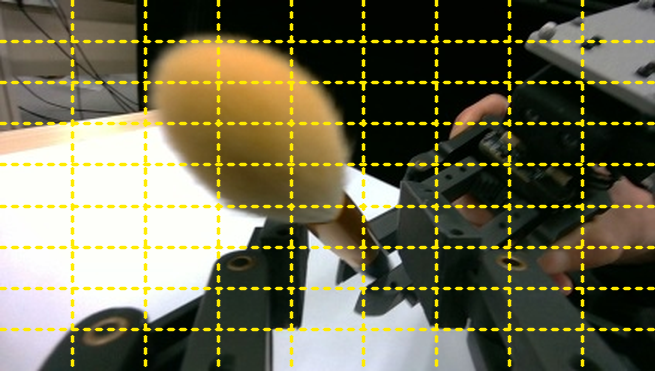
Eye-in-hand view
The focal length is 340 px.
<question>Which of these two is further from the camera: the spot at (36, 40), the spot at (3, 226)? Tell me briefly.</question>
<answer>the spot at (36, 40)</answer>
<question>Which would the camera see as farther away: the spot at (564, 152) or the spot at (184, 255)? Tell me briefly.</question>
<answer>Looks like the spot at (184, 255).</answer>
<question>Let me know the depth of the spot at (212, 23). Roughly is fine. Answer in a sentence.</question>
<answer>I'd estimate 1176 mm.</answer>
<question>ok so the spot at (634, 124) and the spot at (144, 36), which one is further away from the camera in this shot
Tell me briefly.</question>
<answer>The spot at (144, 36), I'd say.</answer>
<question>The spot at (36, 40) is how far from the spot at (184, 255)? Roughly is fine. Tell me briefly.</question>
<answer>Somewhere around 1501 mm.</answer>
